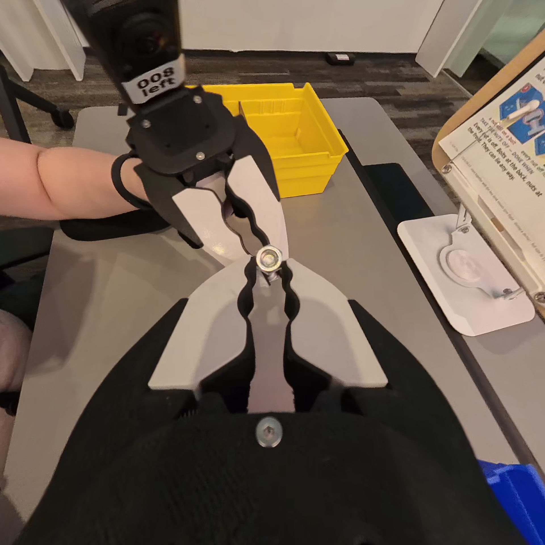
1. Depth check: which is nearer the camera, the surface at <334, 54> or the surface at <145, 137>?
(1) the surface at <334, 54> (2) the surface at <145, 137>
(2)
2. Need to know if the surface at <232, 294> is further from the camera than the surface at <421, 259>.
(1) No (2) Yes
(1)
3. Depth estimate for the surface at <144, 353>, please.
(1) 14 centimeters (2) 29 centimeters (3) 7 centimeters
(3)
4. Give me the range from the camera to the surface at <205, 162>.
(1) 5 centimeters (2) 16 centimeters (3) 9 centimeters
(2)
5. Depth to the surface at <86, 105>, please.
(1) 294 centimeters (2) 920 centimeters (3) 520 centimeters (4) 166 centimeters
(4)
